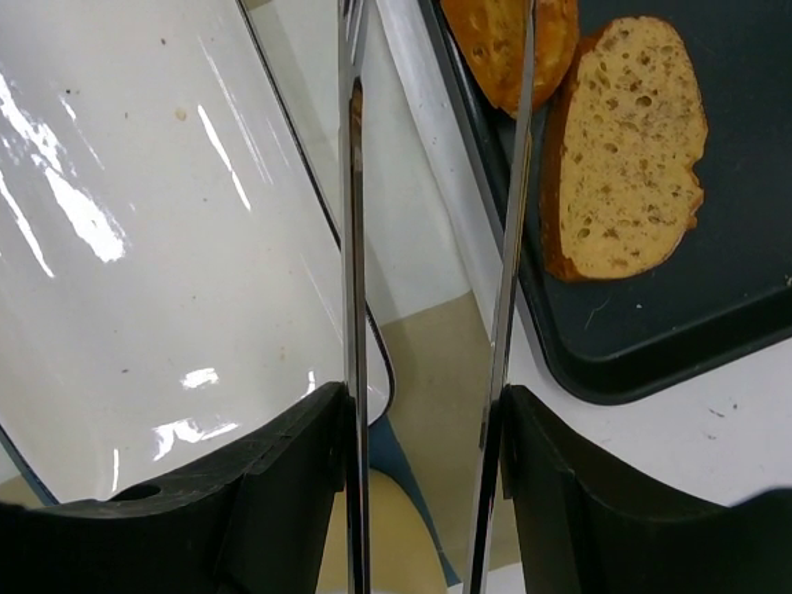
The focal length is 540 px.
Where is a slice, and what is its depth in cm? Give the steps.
Pixel: (627, 131)
Endpoints: (543, 149), (703, 149)
Size in the image = 703 − 543 = 160 px
Physical size ≈ 6.9 cm
Distance = focal length × physical size ÷ size in the image = 540 × 6.9 ÷ 160 = 23.3 cm
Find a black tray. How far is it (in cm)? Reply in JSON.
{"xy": [783, 65], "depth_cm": 25.6}
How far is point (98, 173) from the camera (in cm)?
21.3
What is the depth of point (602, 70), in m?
0.22
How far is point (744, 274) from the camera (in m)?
0.28
